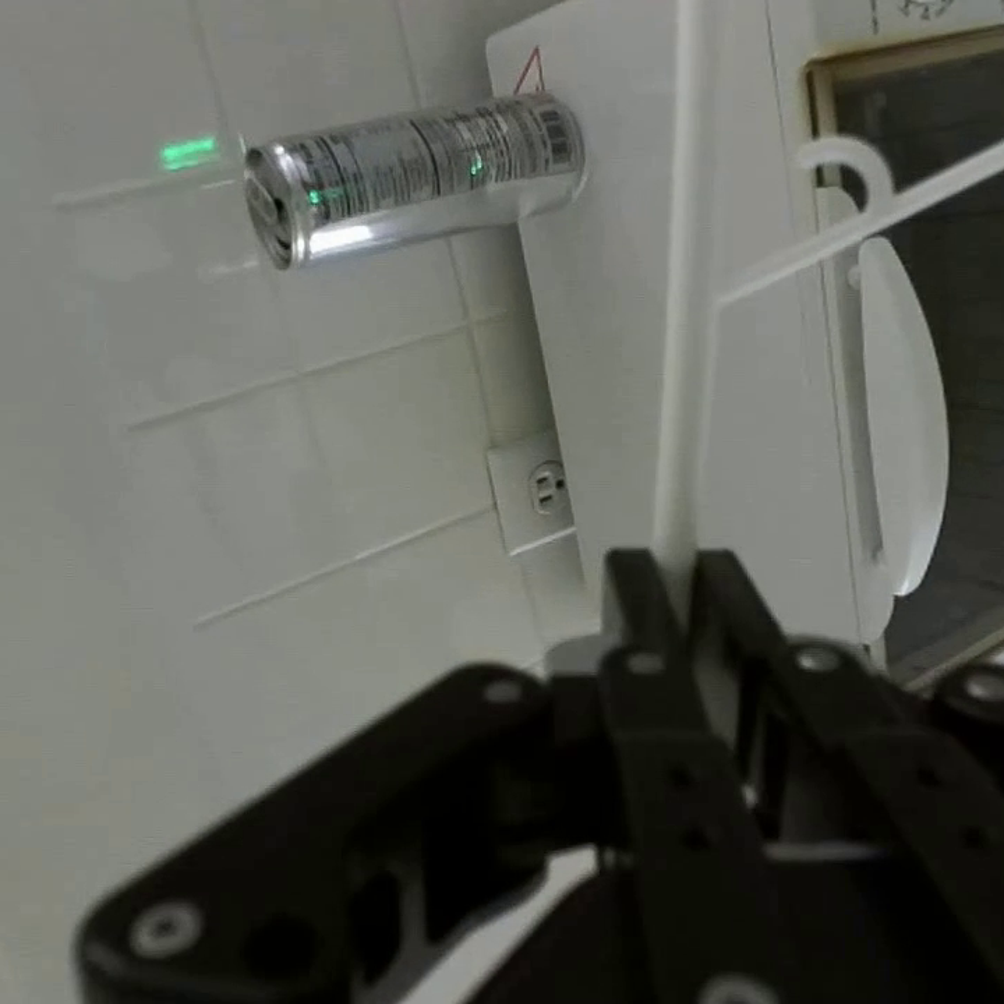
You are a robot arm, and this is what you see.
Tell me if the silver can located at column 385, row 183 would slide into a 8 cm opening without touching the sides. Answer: Yes
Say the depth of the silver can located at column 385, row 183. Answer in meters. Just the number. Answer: 0.454
